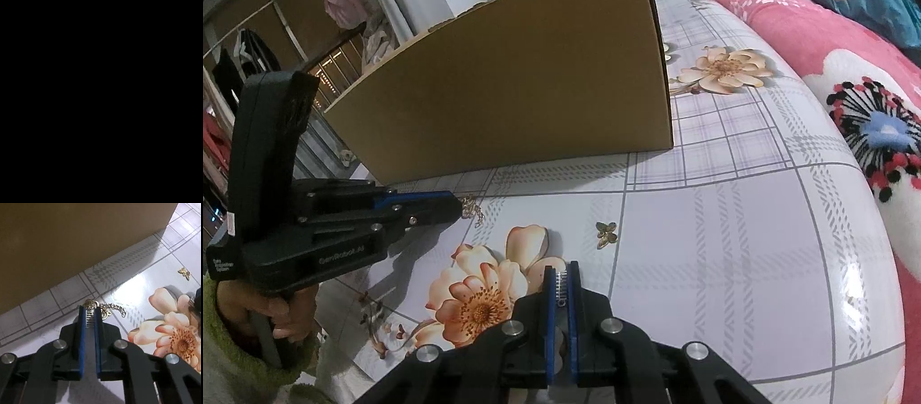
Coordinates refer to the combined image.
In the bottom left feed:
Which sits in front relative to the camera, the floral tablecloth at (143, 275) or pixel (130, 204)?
Pixel (130, 204)
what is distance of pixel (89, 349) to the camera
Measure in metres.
Roughly 0.129 metres
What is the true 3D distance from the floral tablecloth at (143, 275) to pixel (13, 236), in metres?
Roughly 0.123 metres
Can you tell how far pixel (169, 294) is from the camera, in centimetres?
Roughly 15.2 centimetres
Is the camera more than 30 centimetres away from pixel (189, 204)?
No
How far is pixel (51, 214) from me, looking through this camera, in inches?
Roughly 2.8 inches
